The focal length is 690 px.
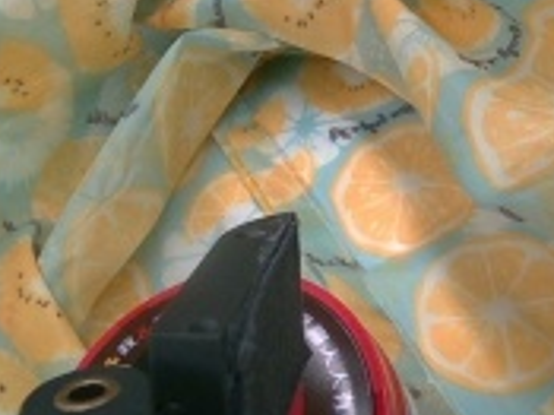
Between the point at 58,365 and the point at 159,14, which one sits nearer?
the point at 58,365

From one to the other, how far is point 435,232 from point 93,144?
12.8cm

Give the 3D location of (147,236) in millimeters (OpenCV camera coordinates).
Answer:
(-43, 10, 256)

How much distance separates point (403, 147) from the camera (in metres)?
0.235

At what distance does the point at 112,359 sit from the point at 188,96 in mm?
140

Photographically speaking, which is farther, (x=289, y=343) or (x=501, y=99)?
(x=501, y=99)

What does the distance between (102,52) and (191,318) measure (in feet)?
0.627

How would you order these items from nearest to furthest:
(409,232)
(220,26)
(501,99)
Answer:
(501,99) < (409,232) < (220,26)

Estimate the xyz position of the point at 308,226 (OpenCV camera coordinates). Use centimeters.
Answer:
(1.1, 0.6, 22.9)

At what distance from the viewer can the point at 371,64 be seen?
0.214m

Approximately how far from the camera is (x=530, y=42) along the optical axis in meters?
0.163

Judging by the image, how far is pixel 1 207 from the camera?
0.238m

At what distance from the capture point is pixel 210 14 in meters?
0.243

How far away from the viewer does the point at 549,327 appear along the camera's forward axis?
0.179 m

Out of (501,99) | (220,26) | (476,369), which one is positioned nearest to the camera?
(501,99)

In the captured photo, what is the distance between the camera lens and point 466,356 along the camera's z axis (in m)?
0.185

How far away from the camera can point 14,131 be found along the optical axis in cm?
23.8

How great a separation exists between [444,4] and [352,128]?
0.231 feet

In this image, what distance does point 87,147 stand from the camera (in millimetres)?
263

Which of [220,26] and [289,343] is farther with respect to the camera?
[220,26]

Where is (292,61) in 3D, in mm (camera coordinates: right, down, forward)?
(8, -58, 281)

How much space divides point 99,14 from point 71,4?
0.011 m

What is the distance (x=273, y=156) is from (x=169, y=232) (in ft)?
0.147
